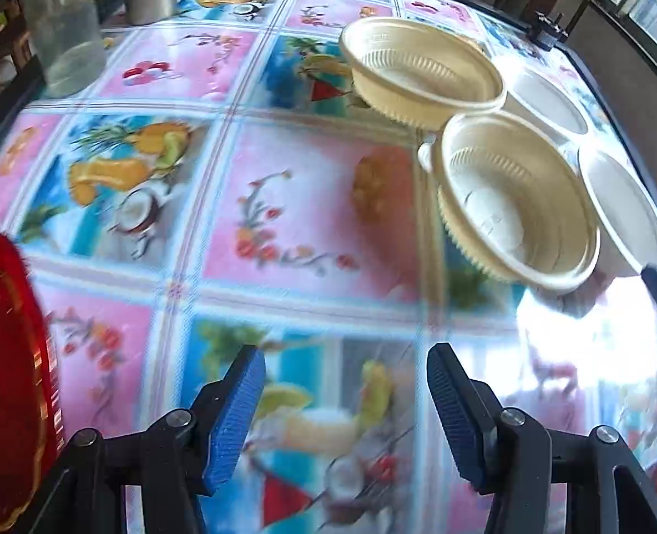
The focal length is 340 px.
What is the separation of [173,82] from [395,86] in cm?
18.2

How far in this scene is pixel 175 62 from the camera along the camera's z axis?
24.8 cm

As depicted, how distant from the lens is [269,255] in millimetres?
192

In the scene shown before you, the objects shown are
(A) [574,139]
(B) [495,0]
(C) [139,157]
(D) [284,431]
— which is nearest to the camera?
(D) [284,431]

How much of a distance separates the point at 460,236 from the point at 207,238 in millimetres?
144

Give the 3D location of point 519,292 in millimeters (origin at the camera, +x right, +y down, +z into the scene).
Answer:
(134, 19, 214)

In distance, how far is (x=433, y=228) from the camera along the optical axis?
220 millimetres

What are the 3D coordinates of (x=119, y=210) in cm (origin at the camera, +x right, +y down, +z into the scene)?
(-13.2, -3.5, 18.5)

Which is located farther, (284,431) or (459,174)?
(459,174)

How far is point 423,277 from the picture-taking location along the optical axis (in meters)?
0.204

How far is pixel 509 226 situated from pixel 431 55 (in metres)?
0.177

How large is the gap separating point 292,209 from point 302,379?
0.100 m

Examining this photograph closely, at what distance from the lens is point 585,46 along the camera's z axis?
95.9 cm

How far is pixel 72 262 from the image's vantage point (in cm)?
16.6

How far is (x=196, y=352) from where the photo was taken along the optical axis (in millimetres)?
163

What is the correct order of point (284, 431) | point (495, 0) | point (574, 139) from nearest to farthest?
point (284, 431) → point (574, 139) → point (495, 0)

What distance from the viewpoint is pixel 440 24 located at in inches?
14.64

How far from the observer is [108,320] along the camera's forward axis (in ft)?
0.521

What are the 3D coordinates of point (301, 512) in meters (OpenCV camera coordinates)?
(-0.015, 0.123, 0.139)

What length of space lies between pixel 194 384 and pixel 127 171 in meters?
0.146

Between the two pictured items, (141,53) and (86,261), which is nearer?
(86,261)

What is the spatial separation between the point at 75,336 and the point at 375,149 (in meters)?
0.233

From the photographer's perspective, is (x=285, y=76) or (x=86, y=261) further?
(x=285, y=76)
